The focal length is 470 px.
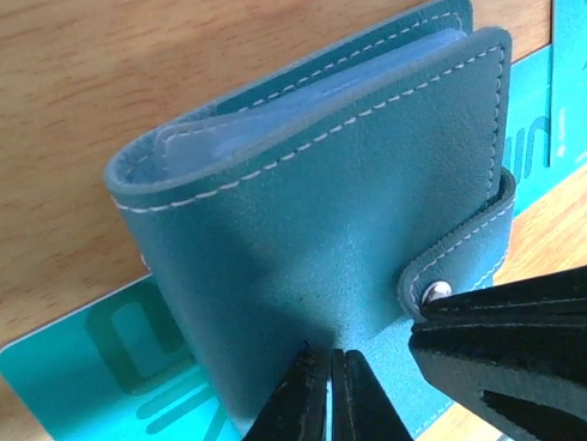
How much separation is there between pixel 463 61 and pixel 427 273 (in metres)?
0.042

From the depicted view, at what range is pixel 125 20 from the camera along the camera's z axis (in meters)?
0.064

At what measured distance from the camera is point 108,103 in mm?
67

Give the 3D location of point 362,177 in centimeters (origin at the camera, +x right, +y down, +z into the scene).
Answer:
(1.1, -0.7, 7.7)

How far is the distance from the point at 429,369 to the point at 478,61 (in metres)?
0.059

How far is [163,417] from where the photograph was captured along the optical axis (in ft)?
0.318

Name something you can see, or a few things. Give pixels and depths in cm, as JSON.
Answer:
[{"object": "card holder", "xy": [304, 201], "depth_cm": 7.2}]

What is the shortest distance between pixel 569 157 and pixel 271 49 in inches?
4.85

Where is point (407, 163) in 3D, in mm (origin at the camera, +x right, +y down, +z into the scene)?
(20, -10, 81)

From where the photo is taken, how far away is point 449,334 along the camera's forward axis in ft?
0.278

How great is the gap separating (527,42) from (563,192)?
7.2 centimetres

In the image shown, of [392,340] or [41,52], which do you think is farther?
[392,340]

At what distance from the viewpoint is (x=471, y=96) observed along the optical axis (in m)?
0.083

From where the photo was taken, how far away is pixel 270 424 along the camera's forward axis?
2.59 inches

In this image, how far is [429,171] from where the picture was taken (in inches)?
3.38

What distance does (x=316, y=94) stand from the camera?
0.077 meters

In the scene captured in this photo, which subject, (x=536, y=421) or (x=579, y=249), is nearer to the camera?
(x=536, y=421)
